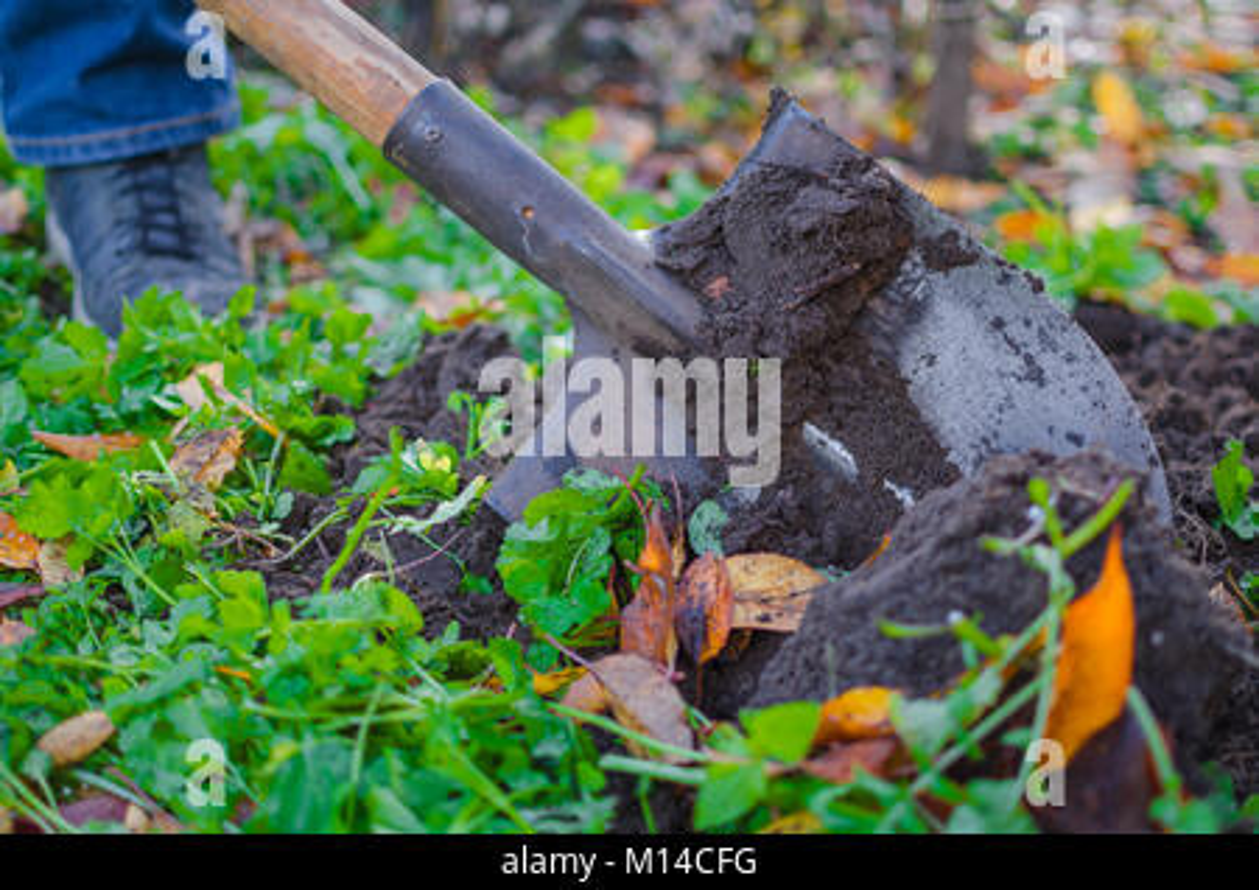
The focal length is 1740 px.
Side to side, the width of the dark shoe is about four inches.
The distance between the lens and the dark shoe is thirty-four inches.
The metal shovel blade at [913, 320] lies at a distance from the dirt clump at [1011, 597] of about six inches.
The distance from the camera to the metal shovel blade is twenty-five inches.
